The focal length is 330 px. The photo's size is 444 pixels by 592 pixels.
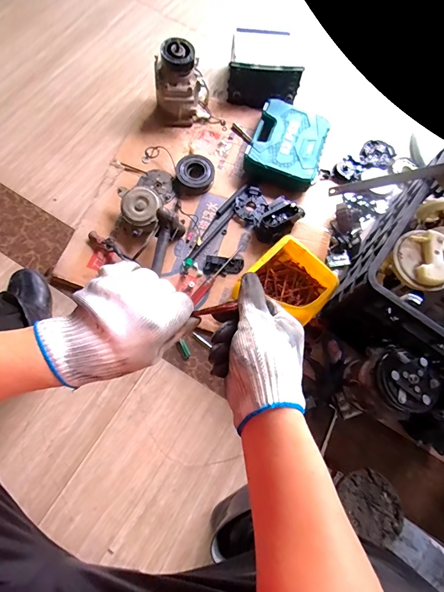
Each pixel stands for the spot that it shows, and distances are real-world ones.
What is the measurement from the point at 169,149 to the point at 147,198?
0.24 meters

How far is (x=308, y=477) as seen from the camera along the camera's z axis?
0.802 feet

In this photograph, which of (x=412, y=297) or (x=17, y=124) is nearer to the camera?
(x=412, y=297)

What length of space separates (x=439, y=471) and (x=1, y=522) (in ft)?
2.82

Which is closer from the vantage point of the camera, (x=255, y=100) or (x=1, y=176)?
(x=1, y=176)

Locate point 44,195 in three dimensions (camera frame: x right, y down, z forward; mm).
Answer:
(-485, -275, 908)

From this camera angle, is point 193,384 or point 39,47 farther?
point 39,47

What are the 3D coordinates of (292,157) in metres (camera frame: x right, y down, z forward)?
(0.194, -0.381, 0.917)

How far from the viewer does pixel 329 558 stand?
0.22 m

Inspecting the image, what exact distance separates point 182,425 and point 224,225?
513 millimetres

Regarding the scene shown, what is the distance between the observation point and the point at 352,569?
224 millimetres

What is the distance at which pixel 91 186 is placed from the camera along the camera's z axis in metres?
0.93

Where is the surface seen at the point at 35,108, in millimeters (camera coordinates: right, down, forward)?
(-565, -570, 1010)

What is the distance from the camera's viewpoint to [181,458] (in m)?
0.72

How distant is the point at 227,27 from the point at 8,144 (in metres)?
0.85

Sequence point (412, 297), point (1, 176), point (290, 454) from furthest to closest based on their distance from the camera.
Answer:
point (1, 176) > point (412, 297) > point (290, 454)

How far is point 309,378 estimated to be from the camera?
812 mm

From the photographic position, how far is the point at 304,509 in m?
0.24

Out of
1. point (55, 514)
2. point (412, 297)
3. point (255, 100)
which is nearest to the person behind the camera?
point (55, 514)

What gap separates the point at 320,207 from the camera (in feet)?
3.15

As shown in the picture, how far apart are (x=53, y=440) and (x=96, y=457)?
9.9 centimetres

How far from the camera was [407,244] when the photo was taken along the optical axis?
25.52 inches

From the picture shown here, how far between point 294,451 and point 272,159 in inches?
32.34
